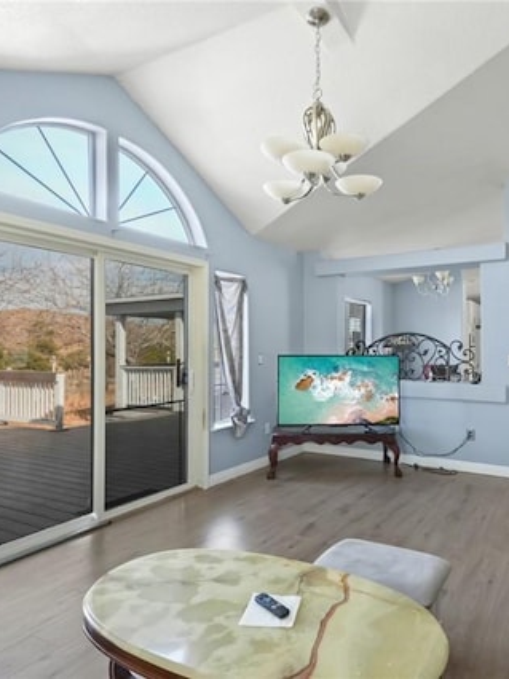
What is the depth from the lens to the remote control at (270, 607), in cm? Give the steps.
Opposite edges: (256, 594), (288, 616)
Actual size parallel to the image plane ≈ 13.3 cm
Size in the image = √((288 - 256)² + (616 - 594)²) = 39 px
Focal length ≈ 460 px
Distance = focal length · actual size / size in the image = 460 · 13.3 / 39 = 156.9 cm
